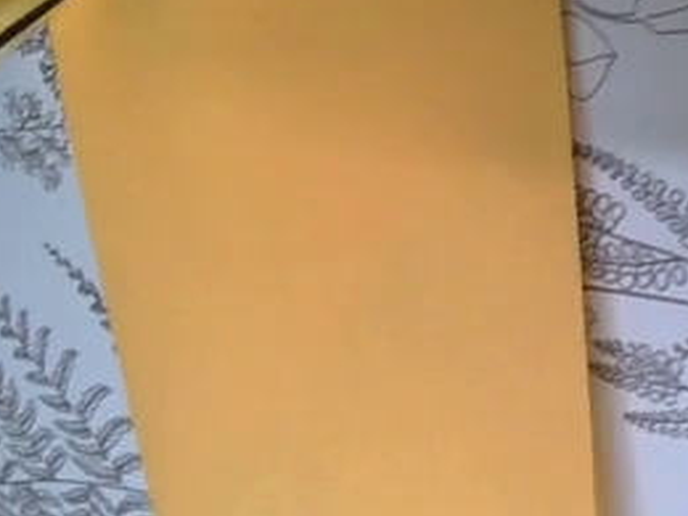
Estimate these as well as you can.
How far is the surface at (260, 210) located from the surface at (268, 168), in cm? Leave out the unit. 0.8
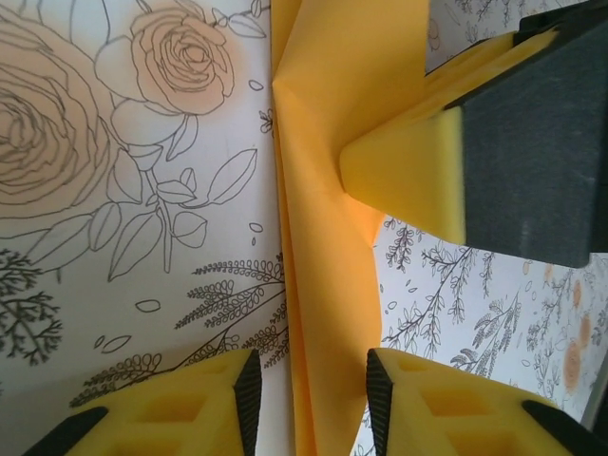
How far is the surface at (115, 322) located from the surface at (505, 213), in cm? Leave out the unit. 9.6
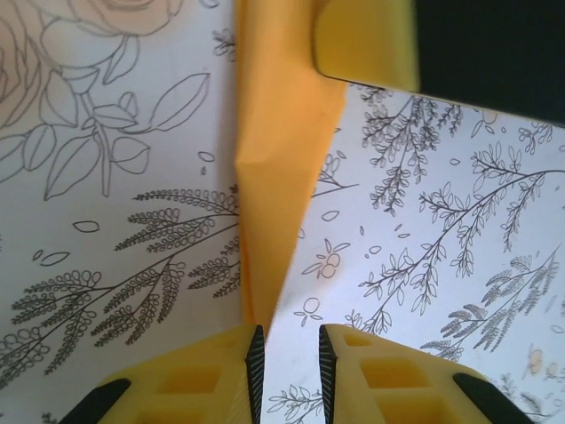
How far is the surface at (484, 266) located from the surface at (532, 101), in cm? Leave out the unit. 10.8
